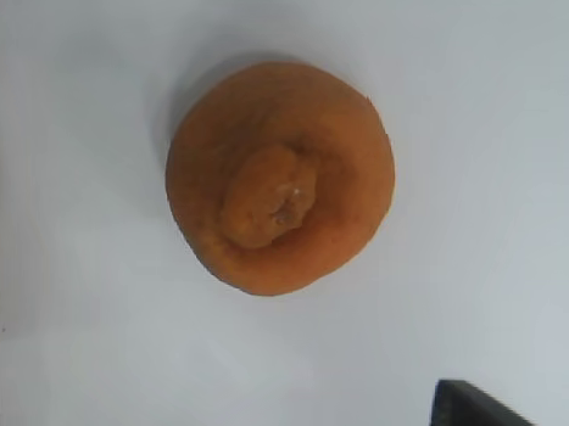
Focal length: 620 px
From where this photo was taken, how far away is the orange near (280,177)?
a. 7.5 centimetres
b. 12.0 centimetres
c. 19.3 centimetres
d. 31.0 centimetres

c

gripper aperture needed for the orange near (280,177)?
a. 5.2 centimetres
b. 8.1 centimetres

b

